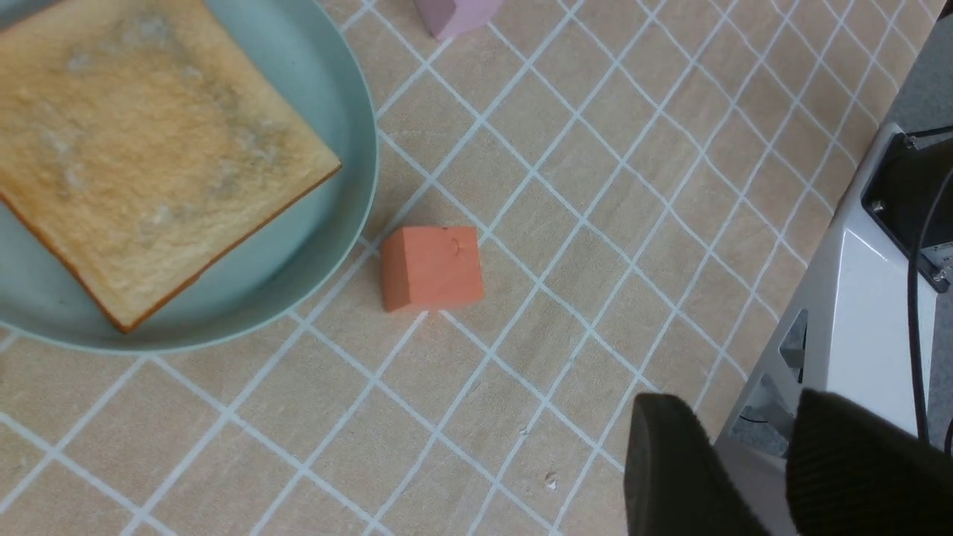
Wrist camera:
Q: Planning a pinch grasp on the orange-red block: how wide is it? Reply in plain English.
A: Edge to edge, the orange-red block spans 4.7 centimetres.
Q: What is the distance between the camera and the mint-green empty plate? Reply in plain English.
A: Measured from the camera, the mint-green empty plate is 31.6 centimetres away.
